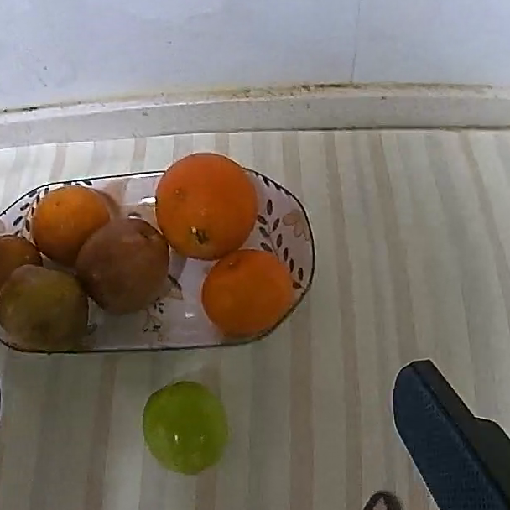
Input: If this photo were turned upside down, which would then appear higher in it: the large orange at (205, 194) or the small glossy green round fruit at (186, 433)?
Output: The small glossy green round fruit.
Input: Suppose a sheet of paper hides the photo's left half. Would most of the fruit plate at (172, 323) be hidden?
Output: Yes.
